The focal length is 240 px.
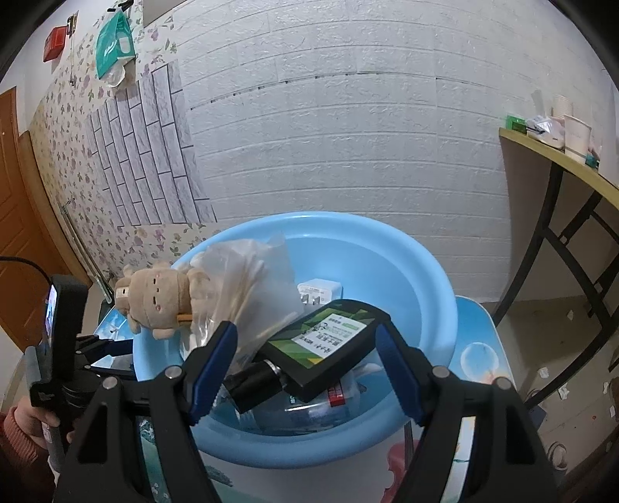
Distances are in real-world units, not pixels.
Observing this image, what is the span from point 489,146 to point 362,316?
63.3 cm

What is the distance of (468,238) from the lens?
0.62 meters

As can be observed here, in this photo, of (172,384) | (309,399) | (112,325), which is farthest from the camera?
(112,325)

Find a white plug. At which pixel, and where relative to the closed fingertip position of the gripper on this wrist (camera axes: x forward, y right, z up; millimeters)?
(319,292), offset (113, 12, 4)

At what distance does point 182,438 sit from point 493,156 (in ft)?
2.48

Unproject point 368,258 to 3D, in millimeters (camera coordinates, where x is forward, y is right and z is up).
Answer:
(243, 65, 3)

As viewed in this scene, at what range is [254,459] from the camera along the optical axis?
0.254 ft

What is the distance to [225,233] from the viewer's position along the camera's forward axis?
0.852 feet

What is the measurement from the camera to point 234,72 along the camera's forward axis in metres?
0.46

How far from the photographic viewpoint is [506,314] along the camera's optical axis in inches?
29.84

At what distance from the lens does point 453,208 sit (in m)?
0.58

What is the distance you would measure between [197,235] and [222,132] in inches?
16.28

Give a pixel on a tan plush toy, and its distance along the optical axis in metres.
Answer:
[159, 294], 0.126 metres

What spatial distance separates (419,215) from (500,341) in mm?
497

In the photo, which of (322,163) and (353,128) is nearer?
(353,128)

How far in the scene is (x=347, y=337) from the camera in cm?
14.4

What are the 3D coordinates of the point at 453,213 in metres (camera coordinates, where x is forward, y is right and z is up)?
(0.591, 0.428, 0.139)

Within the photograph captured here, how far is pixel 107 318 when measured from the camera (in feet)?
0.98

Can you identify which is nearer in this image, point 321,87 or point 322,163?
point 321,87

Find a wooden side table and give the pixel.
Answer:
(557, 155)

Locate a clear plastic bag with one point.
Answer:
(255, 286)
